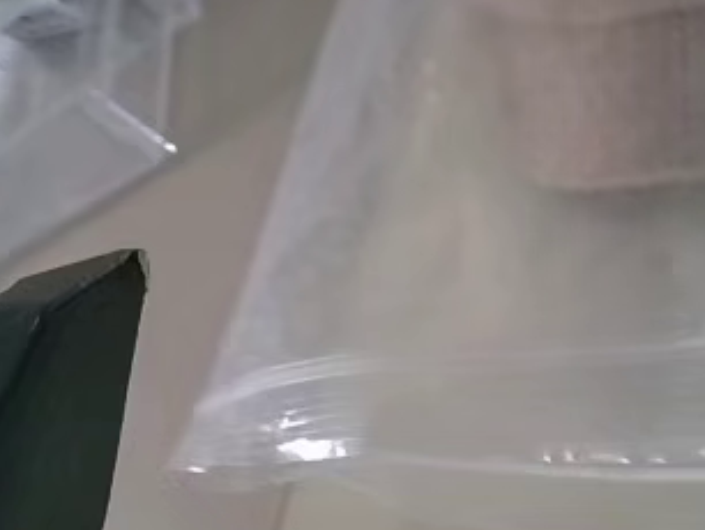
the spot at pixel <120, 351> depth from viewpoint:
3.7 inches
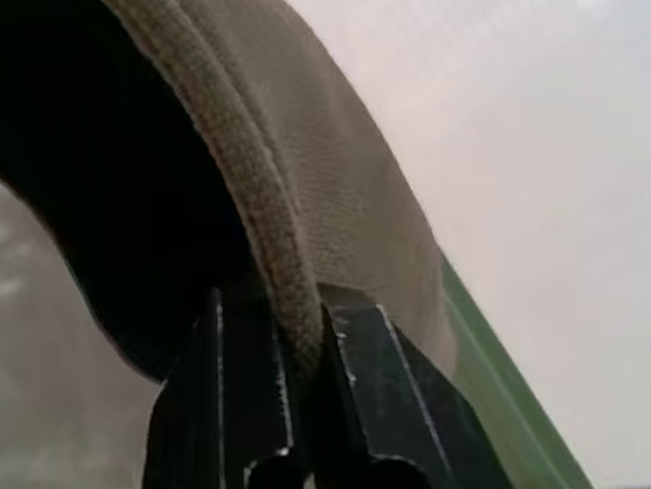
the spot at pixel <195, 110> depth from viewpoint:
3.1 inches
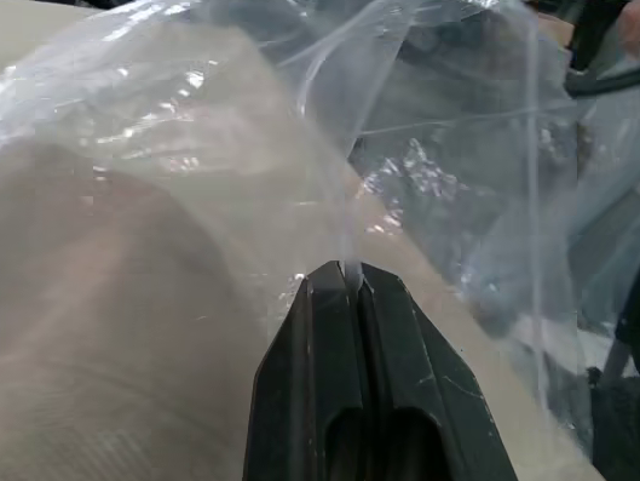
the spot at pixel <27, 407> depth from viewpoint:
3.2 inches
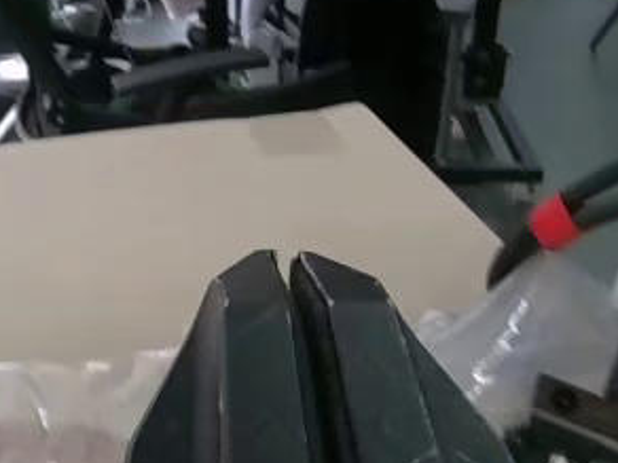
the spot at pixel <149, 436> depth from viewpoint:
2.6 inches
